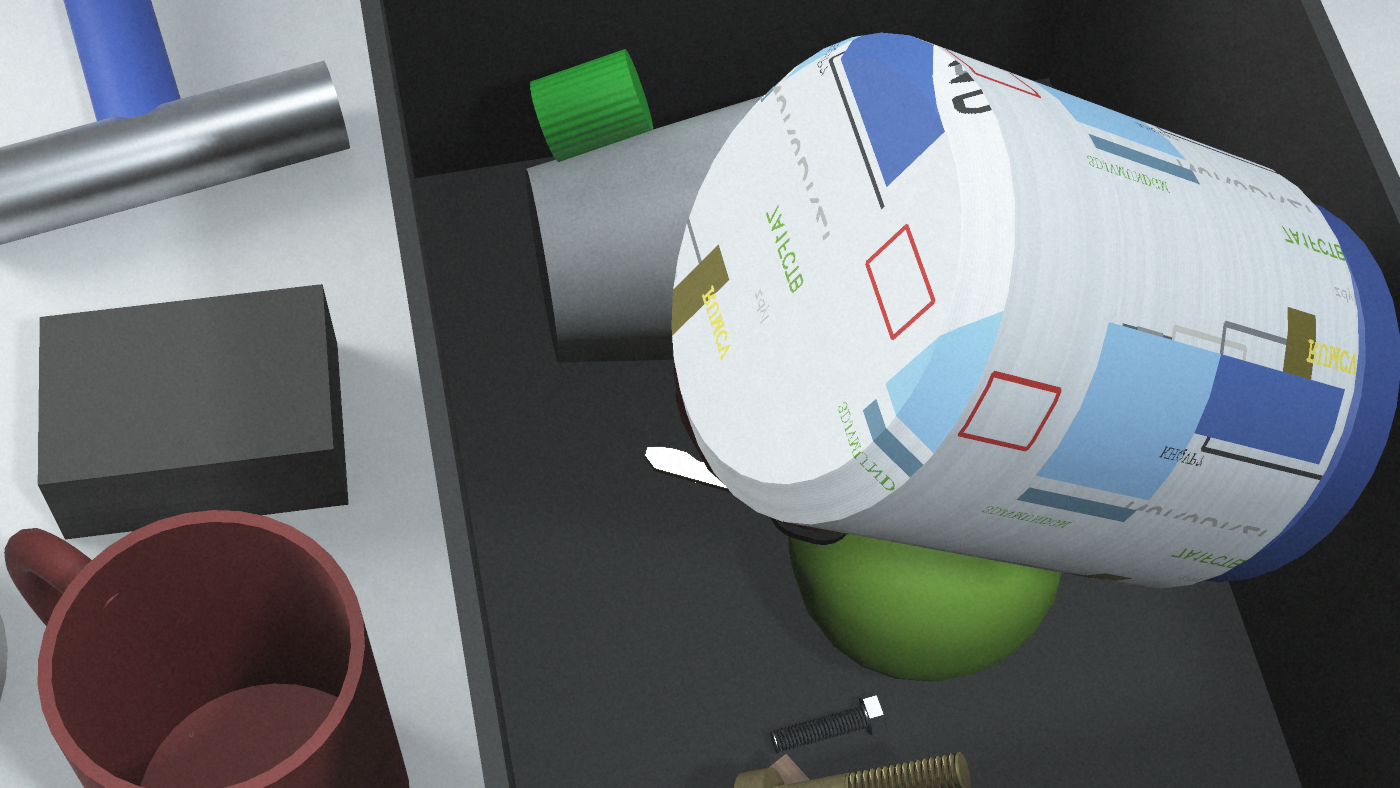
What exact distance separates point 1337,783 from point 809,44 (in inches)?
9.91

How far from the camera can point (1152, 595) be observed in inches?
23.68

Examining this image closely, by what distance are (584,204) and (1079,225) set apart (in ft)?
0.762

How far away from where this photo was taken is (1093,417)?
1.257ft

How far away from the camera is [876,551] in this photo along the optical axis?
537mm

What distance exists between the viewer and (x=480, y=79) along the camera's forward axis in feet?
2.106

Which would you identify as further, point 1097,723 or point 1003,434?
point 1097,723

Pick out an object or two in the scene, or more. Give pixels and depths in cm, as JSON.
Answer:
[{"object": "jar", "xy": [1025, 327], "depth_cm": 36.8}, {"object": "mug", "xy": [207, 658], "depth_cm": 56.7}]

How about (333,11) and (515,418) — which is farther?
(333,11)

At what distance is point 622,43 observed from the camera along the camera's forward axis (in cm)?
64.1

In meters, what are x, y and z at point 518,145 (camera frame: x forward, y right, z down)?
(0.670, -0.053, -0.072)

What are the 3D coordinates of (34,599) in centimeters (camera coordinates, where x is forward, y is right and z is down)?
(55.5, -16.0, 4.9)

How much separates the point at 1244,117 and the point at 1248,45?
1.8 centimetres

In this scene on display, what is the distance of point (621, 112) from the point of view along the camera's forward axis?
589mm

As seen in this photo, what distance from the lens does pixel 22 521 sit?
24.30 inches

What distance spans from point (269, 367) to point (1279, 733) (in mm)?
277

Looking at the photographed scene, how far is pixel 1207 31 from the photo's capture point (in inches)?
21.63

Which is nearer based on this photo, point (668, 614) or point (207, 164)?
point (668, 614)
